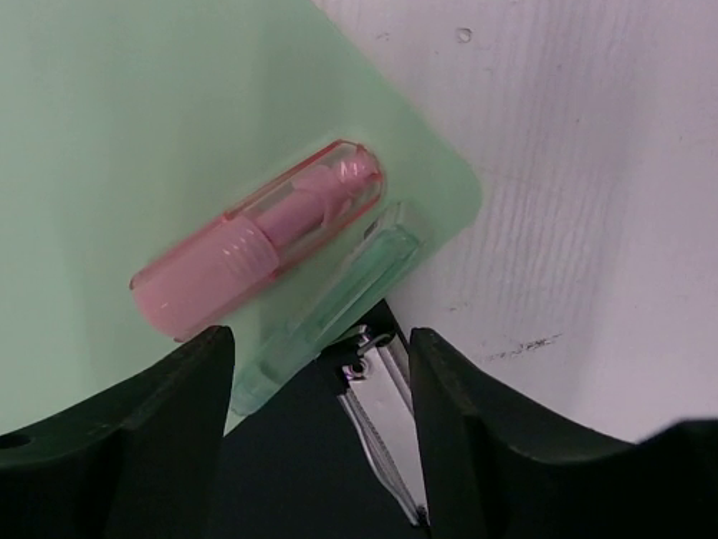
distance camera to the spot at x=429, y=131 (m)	0.16
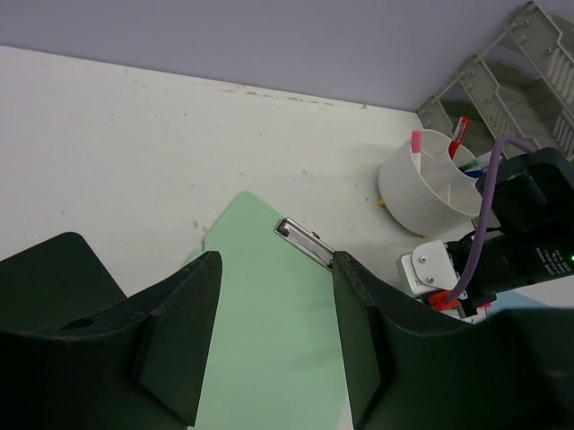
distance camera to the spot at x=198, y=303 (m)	0.11
